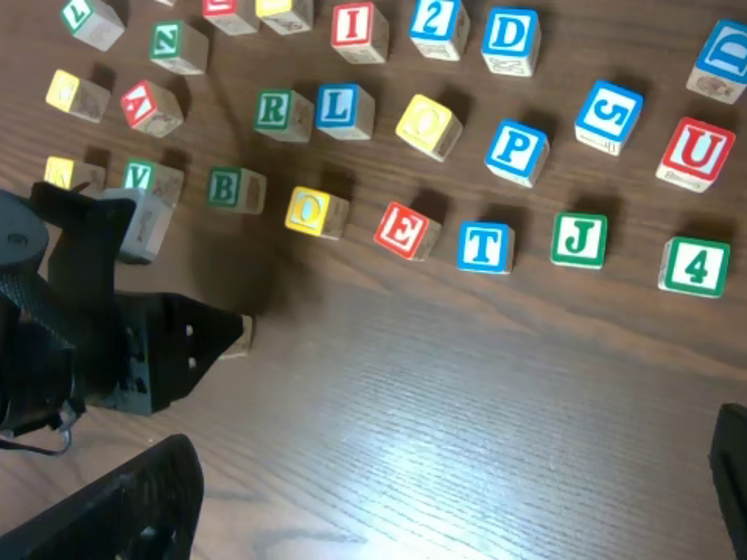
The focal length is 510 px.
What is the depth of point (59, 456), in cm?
45.4
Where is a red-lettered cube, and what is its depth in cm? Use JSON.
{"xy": [406, 234], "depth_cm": 32.8}
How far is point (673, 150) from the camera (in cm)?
28.3
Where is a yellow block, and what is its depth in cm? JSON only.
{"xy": [310, 201], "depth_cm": 34.9}
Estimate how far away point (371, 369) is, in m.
0.366
